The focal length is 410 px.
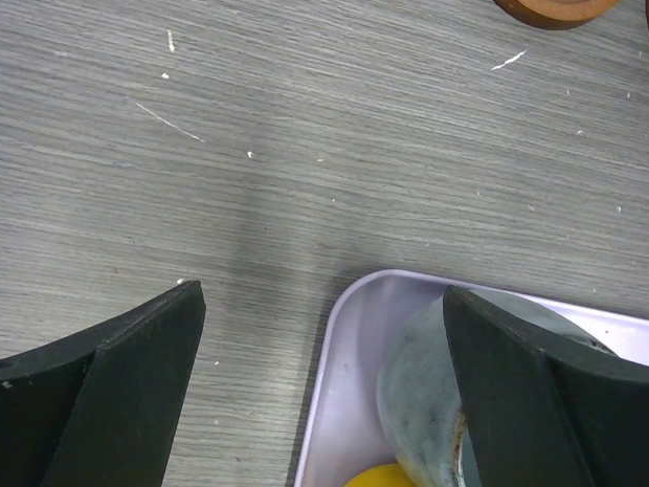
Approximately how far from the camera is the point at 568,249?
0.243 m

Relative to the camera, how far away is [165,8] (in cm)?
20.3

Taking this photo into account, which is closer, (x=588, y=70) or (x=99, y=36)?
(x=99, y=36)

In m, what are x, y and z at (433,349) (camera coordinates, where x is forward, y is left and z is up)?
(0.151, -0.040, -0.039)

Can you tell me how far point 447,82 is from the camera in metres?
0.229

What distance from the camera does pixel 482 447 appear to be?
0.112 meters

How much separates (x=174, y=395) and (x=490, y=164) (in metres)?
0.201

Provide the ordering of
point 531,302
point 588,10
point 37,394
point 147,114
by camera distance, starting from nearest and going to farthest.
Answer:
point 37,394 < point 531,302 < point 147,114 < point 588,10

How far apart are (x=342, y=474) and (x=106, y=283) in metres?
0.157

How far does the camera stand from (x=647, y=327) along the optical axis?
0.818ft

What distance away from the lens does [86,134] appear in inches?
7.76

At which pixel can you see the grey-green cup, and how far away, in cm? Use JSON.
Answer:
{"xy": [433, 391], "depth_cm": 14.3}

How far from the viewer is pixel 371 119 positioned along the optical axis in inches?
8.72

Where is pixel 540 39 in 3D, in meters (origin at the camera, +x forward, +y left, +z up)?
(0.239, -0.128, 0.121)

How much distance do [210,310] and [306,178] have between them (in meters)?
0.083

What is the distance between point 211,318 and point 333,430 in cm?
8.7

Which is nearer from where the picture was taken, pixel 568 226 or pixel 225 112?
pixel 225 112

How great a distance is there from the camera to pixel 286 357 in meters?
0.214
